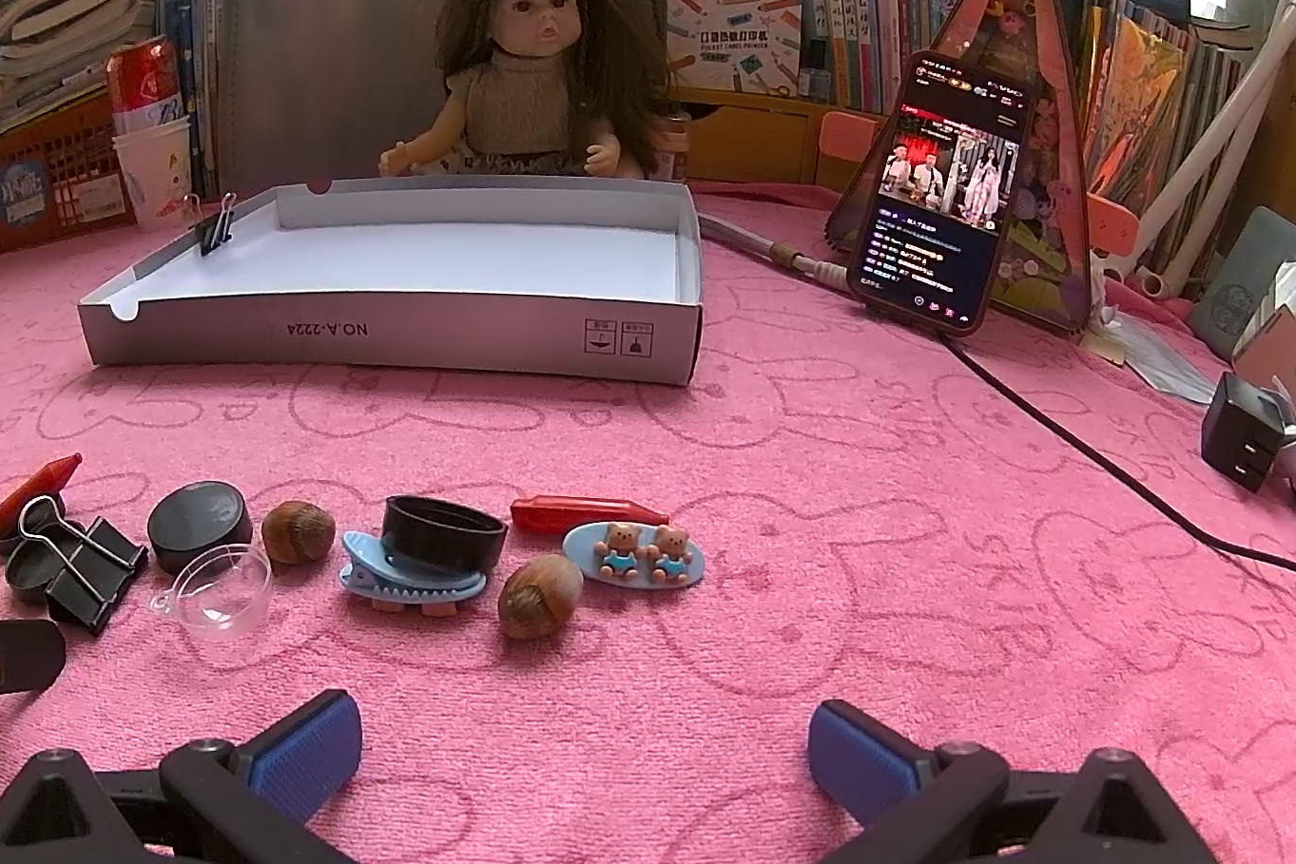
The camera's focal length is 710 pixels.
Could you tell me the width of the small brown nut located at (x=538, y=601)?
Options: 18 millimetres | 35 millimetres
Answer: 18 millimetres
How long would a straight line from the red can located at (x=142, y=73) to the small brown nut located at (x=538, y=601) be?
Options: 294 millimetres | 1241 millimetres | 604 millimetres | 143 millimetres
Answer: 604 millimetres
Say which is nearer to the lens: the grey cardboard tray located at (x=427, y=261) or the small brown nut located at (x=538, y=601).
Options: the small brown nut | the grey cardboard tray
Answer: the small brown nut
